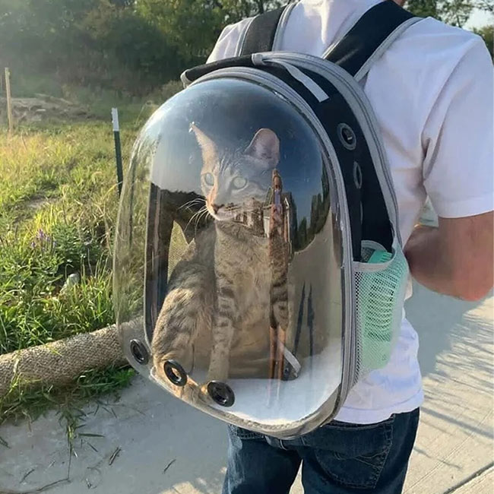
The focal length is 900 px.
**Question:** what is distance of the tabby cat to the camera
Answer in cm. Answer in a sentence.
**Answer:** The scene depth at the tabby cat is 116.1 centimetres.

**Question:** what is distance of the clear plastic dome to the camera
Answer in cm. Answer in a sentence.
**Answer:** The scene depth at the clear plastic dome is 115.5 centimetres.

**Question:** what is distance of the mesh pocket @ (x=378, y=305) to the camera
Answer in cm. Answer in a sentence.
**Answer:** The scene depth at the mesh pocket @ (x=378, y=305) is 113.3 centimetres.

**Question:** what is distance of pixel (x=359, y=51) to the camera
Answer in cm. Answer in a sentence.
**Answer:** The scene depth at pixel (x=359, y=51) is 112.7 centimetres.

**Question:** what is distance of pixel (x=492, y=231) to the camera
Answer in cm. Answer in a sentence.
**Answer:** The scene depth at pixel (x=492, y=231) is 114.7 centimetres.

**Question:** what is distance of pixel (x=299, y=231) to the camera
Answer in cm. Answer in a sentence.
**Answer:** The scene depth at pixel (x=299, y=231) is 111.3 centimetres.

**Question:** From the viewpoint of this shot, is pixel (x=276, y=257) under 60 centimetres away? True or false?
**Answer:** false

